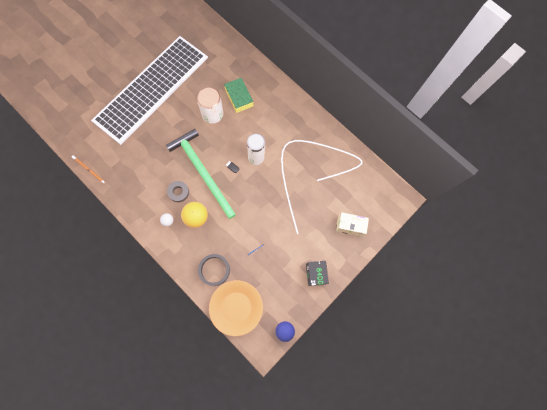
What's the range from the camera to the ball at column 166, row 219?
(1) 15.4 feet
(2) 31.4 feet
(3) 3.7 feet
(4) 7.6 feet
3
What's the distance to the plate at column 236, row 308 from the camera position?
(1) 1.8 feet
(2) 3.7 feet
2
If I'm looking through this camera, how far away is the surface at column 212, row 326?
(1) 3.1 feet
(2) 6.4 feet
2
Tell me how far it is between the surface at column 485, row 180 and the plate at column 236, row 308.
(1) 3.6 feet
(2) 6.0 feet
2
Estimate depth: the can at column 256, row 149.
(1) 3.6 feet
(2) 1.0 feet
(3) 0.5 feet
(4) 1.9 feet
1
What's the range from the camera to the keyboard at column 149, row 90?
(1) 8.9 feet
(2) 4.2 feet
2
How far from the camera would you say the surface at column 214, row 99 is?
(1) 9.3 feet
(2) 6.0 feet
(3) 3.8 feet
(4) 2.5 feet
3
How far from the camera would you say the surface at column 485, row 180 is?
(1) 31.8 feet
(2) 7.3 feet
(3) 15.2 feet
2
